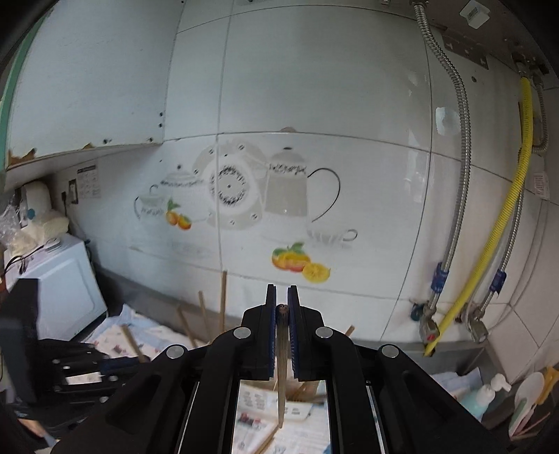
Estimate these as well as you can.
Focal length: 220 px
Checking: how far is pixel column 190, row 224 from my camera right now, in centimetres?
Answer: approximately 38.2 cm
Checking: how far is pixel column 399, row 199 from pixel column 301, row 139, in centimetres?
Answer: approximately 16.7 cm
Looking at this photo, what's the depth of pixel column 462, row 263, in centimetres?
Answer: approximately 27.2 cm
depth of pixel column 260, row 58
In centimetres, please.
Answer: approximately 24.9 cm
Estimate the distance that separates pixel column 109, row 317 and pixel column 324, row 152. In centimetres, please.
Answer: approximately 71.5 cm
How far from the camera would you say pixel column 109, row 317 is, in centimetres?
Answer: approximately 47.5 cm
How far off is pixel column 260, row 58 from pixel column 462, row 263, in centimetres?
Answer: approximately 47.8 cm
